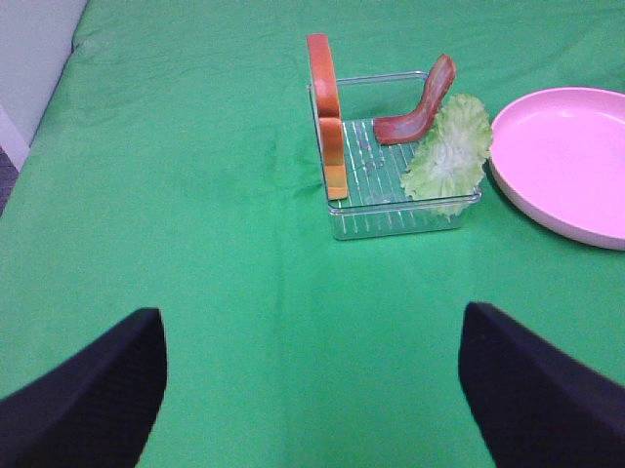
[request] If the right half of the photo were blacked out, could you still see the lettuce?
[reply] no
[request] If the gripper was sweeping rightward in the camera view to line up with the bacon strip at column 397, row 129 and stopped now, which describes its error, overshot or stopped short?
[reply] stopped short
